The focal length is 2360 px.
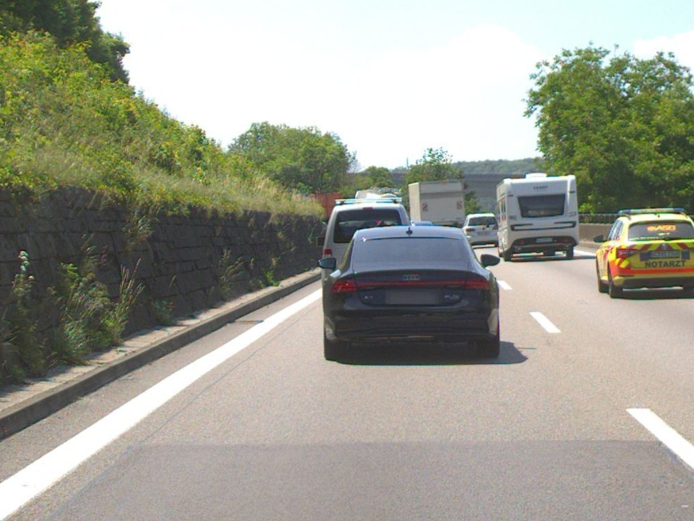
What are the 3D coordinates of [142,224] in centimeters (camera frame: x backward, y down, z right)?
(-3032, -46, -264)

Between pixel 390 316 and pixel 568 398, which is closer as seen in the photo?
pixel 568 398

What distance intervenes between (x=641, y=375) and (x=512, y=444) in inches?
276

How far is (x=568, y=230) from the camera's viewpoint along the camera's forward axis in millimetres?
72826

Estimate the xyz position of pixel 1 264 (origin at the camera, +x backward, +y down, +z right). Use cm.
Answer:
(-2046, 3, -300)

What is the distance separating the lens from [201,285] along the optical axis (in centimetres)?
3477

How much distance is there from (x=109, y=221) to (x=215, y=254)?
10.7 meters

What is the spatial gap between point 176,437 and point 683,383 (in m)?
6.66

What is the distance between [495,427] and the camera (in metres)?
17.1

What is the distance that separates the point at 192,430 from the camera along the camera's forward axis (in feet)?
56.4

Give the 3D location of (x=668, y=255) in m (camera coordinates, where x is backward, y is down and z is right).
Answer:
(-39.95, -0.08, 5.47)

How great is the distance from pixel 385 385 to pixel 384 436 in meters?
5.08

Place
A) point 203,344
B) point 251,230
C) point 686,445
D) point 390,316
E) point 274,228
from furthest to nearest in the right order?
1. point 274,228
2. point 251,230
3. point 203,344
4. point 390,316
5. point 686,445

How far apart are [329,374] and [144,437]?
6.63 meters

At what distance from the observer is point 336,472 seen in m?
14.0

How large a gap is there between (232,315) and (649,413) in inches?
630

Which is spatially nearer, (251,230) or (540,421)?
(540,421)

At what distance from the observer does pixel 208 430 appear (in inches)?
677

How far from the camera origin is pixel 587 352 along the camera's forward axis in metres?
26.5

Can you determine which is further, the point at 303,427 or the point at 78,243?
the point at 78,243

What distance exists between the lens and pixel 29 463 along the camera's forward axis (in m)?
14.9

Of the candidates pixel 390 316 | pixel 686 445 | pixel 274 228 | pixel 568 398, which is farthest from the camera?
pixel 274 228

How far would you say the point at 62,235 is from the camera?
2391 cm
